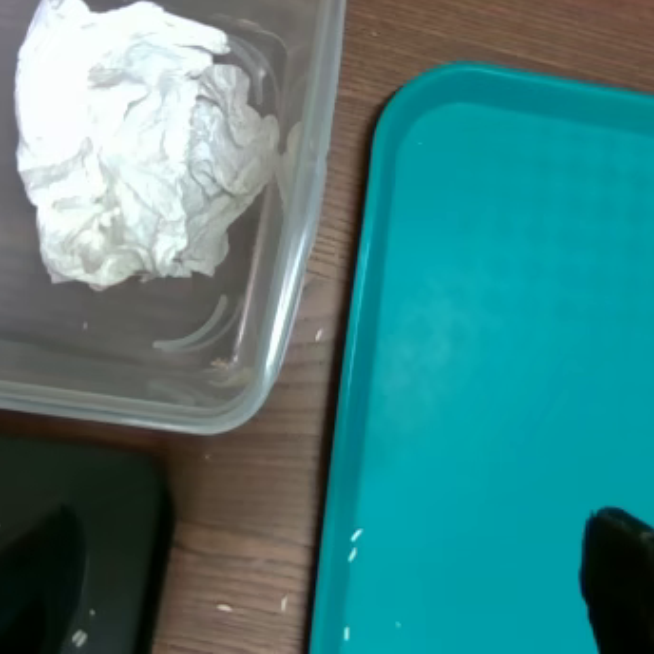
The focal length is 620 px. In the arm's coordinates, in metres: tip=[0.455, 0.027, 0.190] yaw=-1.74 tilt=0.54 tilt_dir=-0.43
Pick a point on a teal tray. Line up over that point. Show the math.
Teal tray: pixel (635, 329)
Spot straight below the gripper: (268, 412)
Offset right in the image ≈ 0.184 m
Offset up in the image ≈ 0.041 m
Image right, in the arm's axes = (cos(yaw), sin(yaw)) = (cos(-1.74), sin(-1.74)) = (-0.168, -0.986)
Image up, in the arm's axes = (-sin(yaw), cos(yaw)) = (0.986, -0.168)
Move = offset right * image right + offset up * image up = 0.184 * (-0.168, -0.986) + 0.041 * (0.986, -0.168) = (0.010, -0.188) m
Goal = tip + move = (0.455, 0.027) + (0.010, -0.188) = (0.465, -0.161) m
Distance to move = sqrt(0.010^2 + (-0.188)^2) = 0.188 m
Already lined up (within 0.02 m)? 0.188 >= 0.02, so no
